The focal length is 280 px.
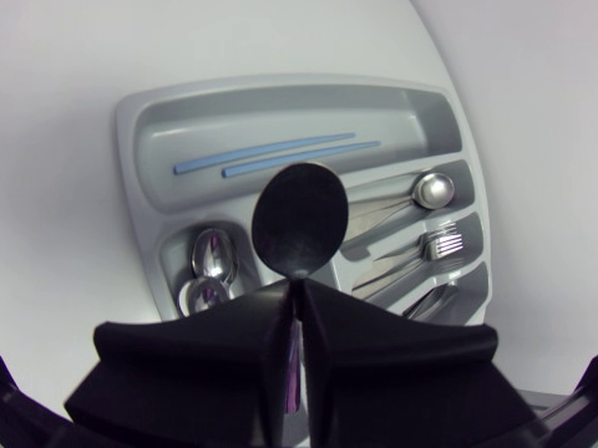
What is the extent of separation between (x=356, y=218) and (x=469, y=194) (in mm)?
164

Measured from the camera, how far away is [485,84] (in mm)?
393

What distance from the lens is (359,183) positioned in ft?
0.68

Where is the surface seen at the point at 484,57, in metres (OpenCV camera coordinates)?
(0.341, -0.300, 0.370)

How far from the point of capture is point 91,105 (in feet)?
0.50

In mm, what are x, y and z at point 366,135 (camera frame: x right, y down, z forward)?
(73, -95, 287)

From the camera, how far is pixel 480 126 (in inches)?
17.25

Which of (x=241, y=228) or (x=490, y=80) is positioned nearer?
(x=241, y=228)

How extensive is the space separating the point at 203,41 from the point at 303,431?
1.112 feet

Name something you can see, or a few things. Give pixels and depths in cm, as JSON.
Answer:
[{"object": "grey plastic organizer tray", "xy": [143, 137], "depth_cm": 17.1}]

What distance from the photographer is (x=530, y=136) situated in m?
0.36

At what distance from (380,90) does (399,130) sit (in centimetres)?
9.1

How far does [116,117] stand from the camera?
0.460 ft

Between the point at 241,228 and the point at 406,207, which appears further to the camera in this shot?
the point at 406,207

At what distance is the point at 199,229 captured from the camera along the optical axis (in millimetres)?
185

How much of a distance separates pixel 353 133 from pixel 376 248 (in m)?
0.12

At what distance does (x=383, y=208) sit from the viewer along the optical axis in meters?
0.28

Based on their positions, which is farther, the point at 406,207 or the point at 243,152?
the point at 406,207
